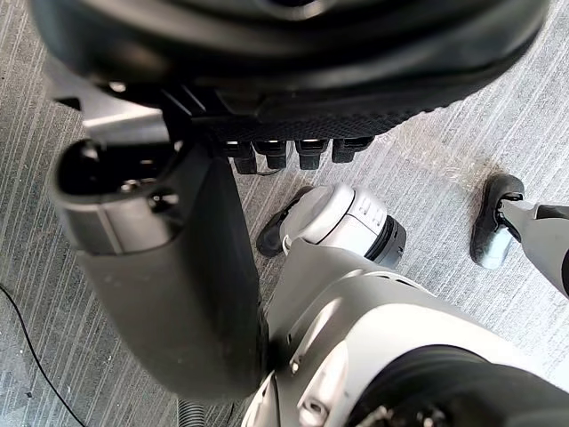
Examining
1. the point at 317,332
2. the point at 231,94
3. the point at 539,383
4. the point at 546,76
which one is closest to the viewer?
the point at 231,94

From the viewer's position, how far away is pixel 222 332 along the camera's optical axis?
63 millimetres

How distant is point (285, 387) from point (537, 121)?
0.686 meters

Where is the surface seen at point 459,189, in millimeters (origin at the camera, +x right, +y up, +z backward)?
(349, 57, -550)

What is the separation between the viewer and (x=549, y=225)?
1.248 ft

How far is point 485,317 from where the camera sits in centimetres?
59.4

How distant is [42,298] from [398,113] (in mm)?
926

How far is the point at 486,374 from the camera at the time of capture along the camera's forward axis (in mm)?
74

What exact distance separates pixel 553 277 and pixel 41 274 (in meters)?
1.024

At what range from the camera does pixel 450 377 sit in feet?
0.245

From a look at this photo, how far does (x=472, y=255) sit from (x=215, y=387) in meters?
0.650

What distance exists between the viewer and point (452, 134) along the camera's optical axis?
0.535 meters

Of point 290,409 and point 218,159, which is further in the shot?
point 290,409

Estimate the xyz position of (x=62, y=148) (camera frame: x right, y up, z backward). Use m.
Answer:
(-0.518, 0.158, -0.613)

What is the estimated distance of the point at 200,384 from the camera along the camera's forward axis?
67 millimetres

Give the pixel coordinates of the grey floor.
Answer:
(461, 107)

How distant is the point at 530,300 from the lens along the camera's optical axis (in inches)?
22.80

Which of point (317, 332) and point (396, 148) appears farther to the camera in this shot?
point (396, 148)
